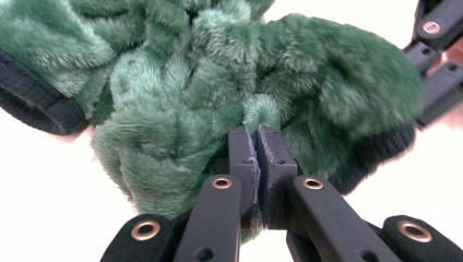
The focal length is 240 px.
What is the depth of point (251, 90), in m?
0.107
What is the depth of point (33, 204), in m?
0.102
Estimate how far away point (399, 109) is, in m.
0.090
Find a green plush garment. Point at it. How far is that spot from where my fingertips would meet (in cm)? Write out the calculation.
Where the fingertips would meet: at (251, 146), depth ≈ 11.4 cm
Green plush garment: at (177, 70), depth ≈ 10.8 cm
Ahead = object depth - fingertip depth = 10.8 - 11.4 = -0.6 cm
Right of the fingertips ≈ -3.4 cm
Down from the fingertips ≈ -3.5 cm
Total distance = sqrt(ahead^2 + right^2 + down^2) = sqrt((-0.6)^2 + (-3.4)^2 + (-3.5)^2) = 4.9 cm
